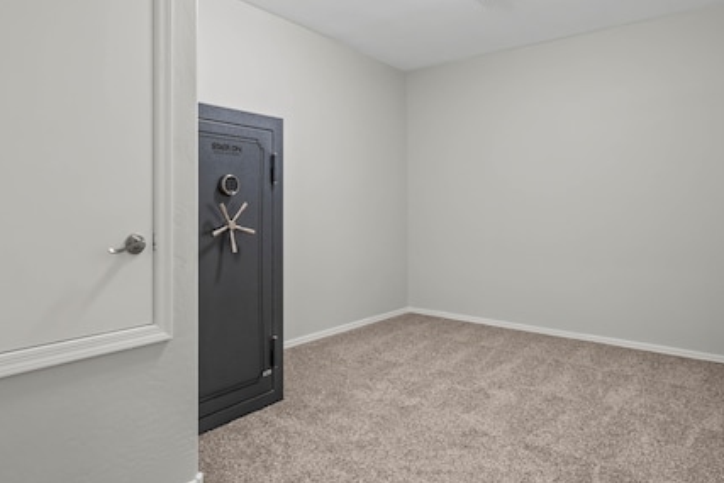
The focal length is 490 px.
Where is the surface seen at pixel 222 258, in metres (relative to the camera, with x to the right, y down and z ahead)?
(-0.71, 0.08, 2.47)

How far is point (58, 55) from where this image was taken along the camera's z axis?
1.37 metres

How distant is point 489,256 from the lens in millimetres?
4677

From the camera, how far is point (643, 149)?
12.8 ft

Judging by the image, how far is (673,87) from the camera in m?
3.75

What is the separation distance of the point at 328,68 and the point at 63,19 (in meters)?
2.94

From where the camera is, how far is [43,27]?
1333 mm

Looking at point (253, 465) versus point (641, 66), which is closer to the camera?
point (253, 465)

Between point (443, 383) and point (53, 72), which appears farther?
point (443, 383)

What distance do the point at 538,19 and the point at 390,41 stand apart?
46.1 inches

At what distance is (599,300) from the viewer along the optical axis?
416cm

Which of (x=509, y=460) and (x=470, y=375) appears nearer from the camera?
(x=509, y=460)

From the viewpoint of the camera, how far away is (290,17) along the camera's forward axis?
3.68 metres

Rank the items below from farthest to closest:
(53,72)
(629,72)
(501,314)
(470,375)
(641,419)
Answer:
(501,314)
(629,72)
(470,375)
(641,419)
(53,72)

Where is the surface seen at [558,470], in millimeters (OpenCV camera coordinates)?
(791, 927, 2159)

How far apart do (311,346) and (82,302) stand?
2.54m

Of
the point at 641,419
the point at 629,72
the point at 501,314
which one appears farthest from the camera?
the point at 501,314

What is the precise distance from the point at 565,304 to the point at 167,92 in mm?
3704

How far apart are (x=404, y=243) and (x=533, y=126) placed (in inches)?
65.0

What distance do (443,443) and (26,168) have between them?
2017 millimetres

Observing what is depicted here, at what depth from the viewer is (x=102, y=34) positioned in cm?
147

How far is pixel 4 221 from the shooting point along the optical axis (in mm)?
1301

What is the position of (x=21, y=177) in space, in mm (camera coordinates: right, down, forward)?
(-973, -184, 1324)
